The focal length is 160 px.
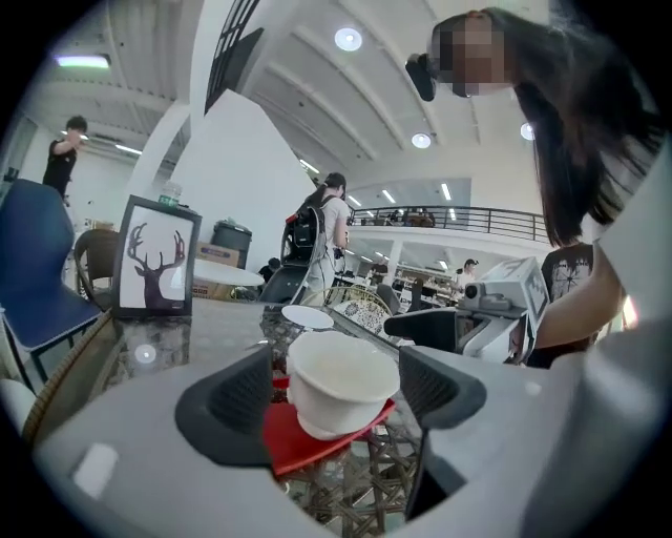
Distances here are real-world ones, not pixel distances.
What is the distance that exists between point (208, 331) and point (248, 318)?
10.8 centimetres

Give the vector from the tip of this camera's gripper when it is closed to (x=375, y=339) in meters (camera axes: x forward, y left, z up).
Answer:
(0.324, -0.102, -0.148)

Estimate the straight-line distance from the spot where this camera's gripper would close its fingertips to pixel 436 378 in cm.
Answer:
6.8

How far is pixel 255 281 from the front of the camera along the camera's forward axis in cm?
69.4

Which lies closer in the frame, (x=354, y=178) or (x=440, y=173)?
(x=440, y=173)

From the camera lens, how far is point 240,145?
2198 mm

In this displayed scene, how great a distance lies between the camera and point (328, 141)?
5.086 metres

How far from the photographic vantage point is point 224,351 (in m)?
0.202

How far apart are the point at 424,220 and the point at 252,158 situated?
4.771 metres

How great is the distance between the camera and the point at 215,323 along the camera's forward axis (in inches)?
10.40

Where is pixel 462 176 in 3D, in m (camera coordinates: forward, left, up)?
(3.471, -3.611, 2.749)

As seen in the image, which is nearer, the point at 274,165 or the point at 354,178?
the point at 274,165

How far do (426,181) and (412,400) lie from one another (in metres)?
5.833

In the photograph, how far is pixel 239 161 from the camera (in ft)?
7.426

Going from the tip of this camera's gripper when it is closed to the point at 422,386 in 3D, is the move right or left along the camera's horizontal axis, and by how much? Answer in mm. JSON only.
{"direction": "right", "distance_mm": 31}

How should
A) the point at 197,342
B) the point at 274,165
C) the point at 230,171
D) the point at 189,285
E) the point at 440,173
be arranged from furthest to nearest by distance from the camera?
the point at 440,173, the point at 274,165, the point at 230,171, the point at 189,285, the point at 197,342

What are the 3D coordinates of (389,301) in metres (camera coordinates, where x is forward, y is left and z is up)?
(1.756, -0.591, -0.347)

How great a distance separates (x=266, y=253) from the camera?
288.6 cm

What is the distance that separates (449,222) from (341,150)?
15.748 feet

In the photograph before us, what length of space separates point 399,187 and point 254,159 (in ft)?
15.309

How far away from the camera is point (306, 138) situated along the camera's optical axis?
498.7 cm

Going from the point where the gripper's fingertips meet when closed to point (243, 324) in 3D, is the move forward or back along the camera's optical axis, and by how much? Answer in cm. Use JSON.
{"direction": "forward", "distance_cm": 19.4}

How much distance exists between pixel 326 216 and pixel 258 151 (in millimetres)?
2754

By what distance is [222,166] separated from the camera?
2.093 meters

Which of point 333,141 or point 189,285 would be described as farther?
point 333,141

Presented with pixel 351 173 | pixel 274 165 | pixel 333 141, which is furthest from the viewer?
pixel 351 173

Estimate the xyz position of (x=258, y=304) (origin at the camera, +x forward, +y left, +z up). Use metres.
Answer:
(0.438, 0.234, -0.099)
